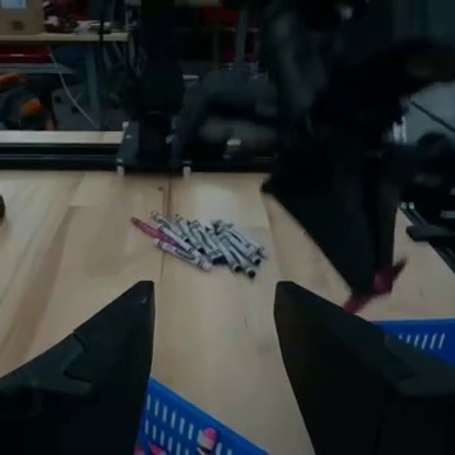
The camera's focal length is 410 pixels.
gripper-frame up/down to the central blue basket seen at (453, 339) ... Down: 13.6 centimeters
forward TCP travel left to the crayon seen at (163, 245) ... 36.4 centimeters
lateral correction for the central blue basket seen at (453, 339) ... Right: 20.4 centimeters
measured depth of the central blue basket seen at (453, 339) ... 32.4 centimeters
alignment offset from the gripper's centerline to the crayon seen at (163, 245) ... Left: 3.7 centimeters / down: 13.0 centimeters
